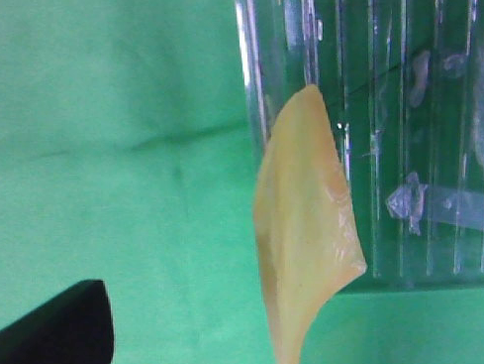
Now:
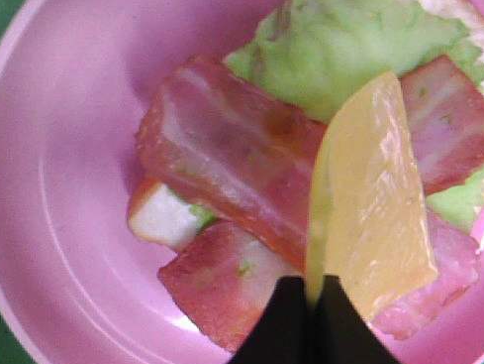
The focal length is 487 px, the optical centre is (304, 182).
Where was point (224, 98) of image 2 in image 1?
out of view
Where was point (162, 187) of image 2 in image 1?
out of view
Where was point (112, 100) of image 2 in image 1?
out of view
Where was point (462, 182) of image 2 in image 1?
out of view
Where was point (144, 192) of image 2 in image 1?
out of view
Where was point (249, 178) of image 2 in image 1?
out of view
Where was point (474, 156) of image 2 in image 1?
out of view
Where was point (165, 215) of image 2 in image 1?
out of view
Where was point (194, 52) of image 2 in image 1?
out of view
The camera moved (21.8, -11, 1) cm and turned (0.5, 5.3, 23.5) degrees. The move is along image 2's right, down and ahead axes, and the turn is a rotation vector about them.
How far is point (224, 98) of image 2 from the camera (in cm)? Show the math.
Same point in image 1: out of view, so can't triangulate
Estimated depth ≈ 14.7 cm
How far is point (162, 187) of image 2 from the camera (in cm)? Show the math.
Same point in image 1: out of view, so can't triangulate
Estimated depth ≈ 16.1 cm
